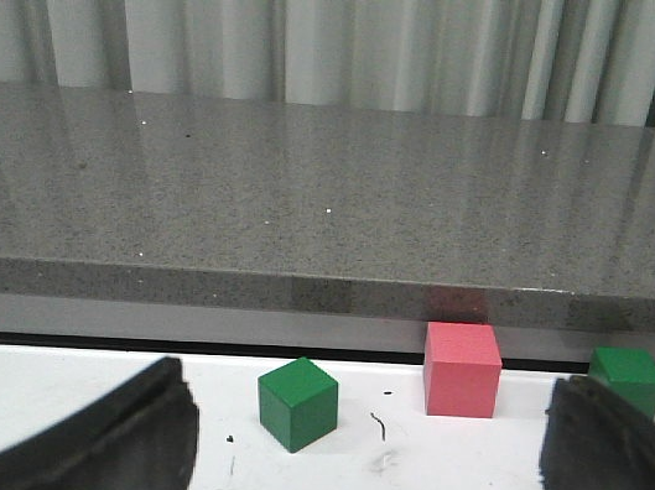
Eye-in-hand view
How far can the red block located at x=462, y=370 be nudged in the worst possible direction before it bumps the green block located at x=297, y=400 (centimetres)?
approx. 8.1 cm
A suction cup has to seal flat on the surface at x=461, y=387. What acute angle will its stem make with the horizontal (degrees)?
approx. 1°
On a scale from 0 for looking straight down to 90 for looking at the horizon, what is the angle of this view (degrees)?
approx. 63°
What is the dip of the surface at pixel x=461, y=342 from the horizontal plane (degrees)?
approx. 1°
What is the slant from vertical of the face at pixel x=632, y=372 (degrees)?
approx. 88°
